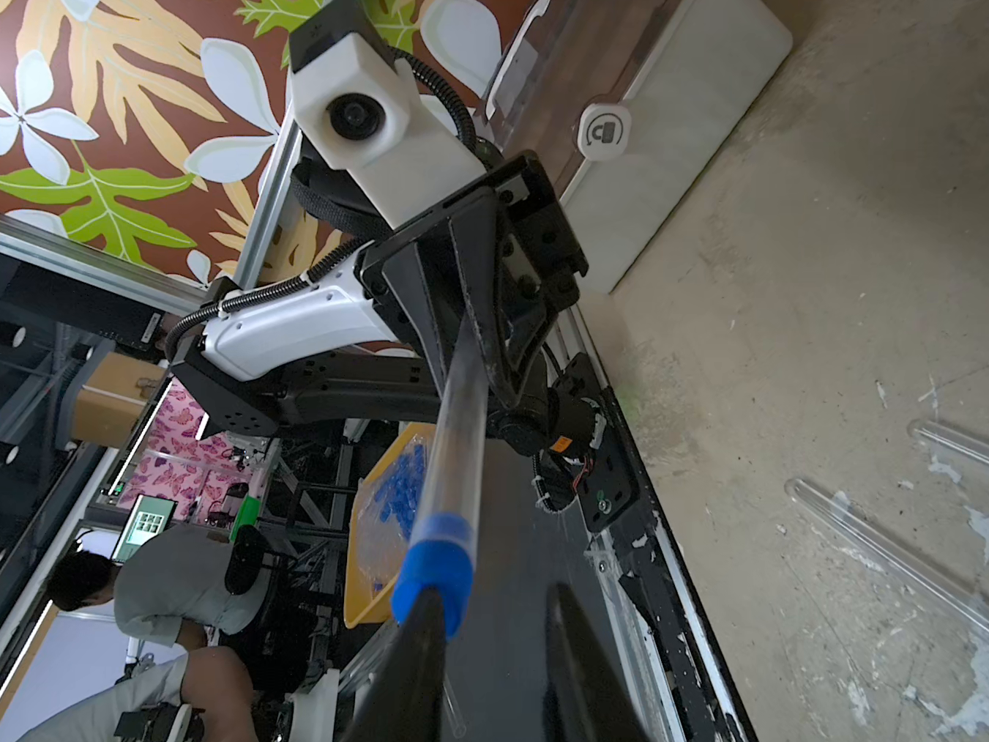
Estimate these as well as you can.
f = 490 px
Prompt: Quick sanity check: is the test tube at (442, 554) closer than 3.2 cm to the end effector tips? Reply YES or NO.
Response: YES.

